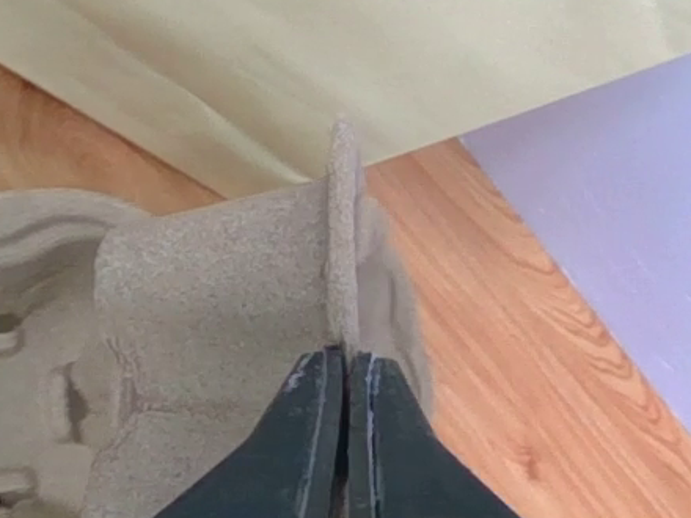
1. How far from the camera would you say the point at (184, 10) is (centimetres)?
Approximately 32.7 cm.
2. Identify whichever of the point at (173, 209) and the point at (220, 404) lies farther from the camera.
The point at (173, 209) is farther.
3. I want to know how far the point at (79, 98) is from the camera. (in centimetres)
About 40.0 cm.
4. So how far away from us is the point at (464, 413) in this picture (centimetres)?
It's about 48.2 cm away.
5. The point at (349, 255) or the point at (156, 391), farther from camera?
The more distant is the point at (156, 391).
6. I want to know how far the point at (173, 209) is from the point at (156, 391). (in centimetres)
It comes to 24.6 cm.
